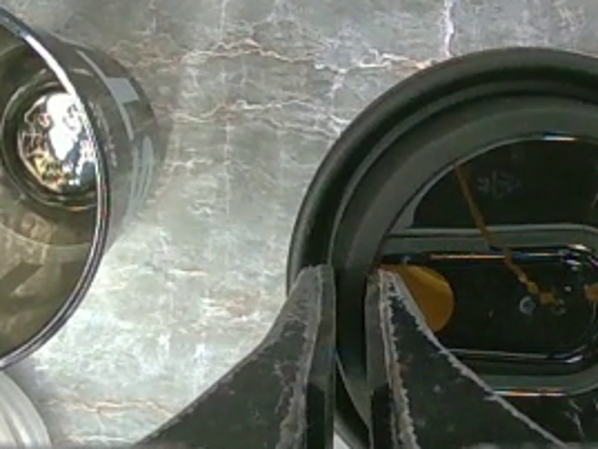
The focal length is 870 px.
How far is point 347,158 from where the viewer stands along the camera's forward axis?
160mm

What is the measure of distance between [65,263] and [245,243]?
0.184ft

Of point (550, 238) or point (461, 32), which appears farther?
point (461, 32)

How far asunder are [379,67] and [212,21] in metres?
0.054

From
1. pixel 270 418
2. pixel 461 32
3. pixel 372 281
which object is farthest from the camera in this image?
pixel 461 32

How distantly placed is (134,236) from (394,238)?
15.5 cm

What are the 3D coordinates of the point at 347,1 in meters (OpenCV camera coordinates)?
(0.015, -0.070, 0.267)

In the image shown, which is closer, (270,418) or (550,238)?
(270,418)

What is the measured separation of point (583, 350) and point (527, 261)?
1.9 centimetres

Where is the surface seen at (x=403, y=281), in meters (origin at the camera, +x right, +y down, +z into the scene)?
(0.018, 0.009, 0.146)

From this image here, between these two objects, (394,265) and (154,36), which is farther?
(154,36)

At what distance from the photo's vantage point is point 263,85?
275 millimetres

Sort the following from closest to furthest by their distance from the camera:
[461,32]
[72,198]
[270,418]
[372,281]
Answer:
1. [270,418]
2. [372,281]
3. [461,32]
4. [72,198]

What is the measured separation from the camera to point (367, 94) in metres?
0.272

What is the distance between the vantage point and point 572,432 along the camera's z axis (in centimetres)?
8.0

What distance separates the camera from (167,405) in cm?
9.2

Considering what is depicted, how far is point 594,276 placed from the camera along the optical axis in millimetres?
149

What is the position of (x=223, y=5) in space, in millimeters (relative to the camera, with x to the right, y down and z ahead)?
(-23, -69, 271)

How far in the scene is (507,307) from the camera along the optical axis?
0.502 feet

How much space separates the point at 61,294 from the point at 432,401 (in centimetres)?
15.5

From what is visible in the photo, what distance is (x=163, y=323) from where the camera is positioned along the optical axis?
29.5cm

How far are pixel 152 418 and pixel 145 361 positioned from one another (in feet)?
0.705

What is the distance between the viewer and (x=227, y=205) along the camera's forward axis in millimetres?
284
